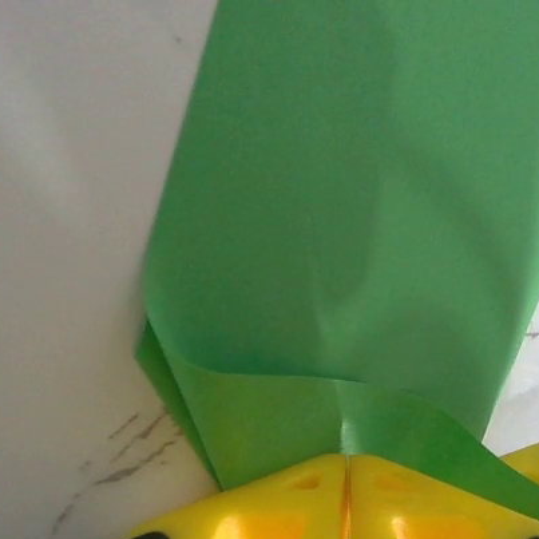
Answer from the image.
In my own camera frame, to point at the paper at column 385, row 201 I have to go up.
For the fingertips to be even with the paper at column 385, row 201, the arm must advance 1.3 cm.
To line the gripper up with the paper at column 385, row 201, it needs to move 0.5 cm to the right.
